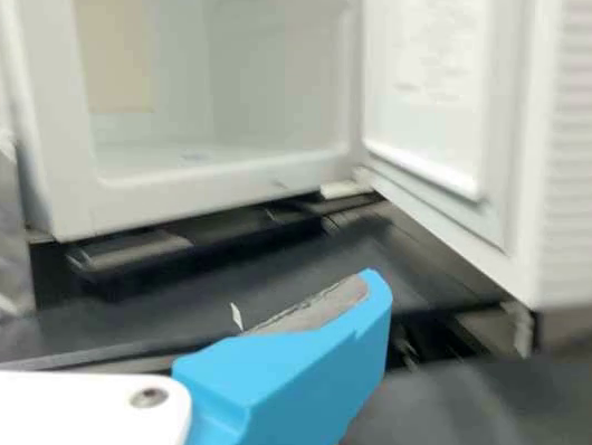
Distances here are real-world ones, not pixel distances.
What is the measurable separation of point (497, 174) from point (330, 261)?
178 mm

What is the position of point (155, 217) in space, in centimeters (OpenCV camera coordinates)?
(-11.1, -0.4, 38.9)

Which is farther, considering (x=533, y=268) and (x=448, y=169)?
(x=448, y=169)

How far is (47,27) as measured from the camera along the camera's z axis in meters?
0.32

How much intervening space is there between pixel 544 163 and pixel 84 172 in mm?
291

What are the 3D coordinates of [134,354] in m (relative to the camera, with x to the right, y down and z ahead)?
(-0.092, 0.075, 0.281)

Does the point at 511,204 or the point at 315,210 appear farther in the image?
the point at 315,210

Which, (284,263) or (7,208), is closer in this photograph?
(7,208)

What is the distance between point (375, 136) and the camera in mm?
475

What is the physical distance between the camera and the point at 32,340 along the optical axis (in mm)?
299

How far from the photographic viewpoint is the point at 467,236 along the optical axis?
287 millimetres

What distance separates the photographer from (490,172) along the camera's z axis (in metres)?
0.25

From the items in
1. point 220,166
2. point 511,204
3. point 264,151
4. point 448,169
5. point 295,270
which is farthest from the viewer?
point 264,151

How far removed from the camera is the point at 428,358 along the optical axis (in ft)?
1.03

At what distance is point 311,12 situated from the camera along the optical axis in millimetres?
523

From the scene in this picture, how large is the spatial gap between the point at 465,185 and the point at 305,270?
5.95 inches

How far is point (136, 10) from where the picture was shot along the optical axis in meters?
0.62

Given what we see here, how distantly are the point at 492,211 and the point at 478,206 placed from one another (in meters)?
0.02

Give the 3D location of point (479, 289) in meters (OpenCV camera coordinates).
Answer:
(0.126, 0.046, 0.332)

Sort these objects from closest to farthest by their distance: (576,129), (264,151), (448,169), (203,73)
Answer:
(576,129) < (448,169) < (264,151) < (203,73)

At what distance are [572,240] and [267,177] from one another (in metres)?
0.29

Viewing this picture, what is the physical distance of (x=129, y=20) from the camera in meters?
0.62

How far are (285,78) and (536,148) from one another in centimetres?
40.0
